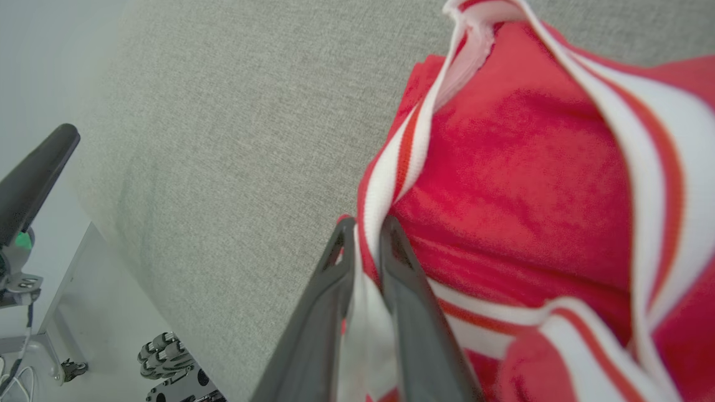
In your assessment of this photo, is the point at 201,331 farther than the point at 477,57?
Yes

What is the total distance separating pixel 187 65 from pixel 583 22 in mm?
254

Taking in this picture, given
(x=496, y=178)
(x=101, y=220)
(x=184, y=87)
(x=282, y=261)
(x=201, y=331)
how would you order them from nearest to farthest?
(x=496, y=178), (x=282, y=261), (x=201, y=331), (x=184, y=87), (x=101, y=220)

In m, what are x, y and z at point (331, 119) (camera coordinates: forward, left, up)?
(0.163, 0.014, 0.043)

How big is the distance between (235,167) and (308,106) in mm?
60

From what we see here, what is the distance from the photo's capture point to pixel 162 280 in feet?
0.69

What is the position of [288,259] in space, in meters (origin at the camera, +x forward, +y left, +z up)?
(0.158, 0.036, -0.030)

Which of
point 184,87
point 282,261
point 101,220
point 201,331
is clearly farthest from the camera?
point 101,220

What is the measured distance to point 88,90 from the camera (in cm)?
31.9

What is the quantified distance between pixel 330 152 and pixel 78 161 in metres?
0.30

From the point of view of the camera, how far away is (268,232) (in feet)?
0.55

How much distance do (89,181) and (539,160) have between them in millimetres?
363

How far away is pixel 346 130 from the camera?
157 mm

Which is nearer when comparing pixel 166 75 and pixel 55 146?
pixel 55 146

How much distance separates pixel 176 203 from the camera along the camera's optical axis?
21.1 centimetres

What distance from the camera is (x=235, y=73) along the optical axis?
0.21 m

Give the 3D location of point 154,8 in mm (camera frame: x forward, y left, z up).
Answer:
(288, 197, 188)

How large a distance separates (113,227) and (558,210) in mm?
309

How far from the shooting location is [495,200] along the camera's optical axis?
10.2 centimetres

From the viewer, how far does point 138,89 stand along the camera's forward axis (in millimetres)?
263

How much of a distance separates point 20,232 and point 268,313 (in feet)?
0.57

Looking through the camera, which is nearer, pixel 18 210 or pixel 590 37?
pixel 590 37

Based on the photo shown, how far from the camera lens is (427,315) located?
0.07 meters
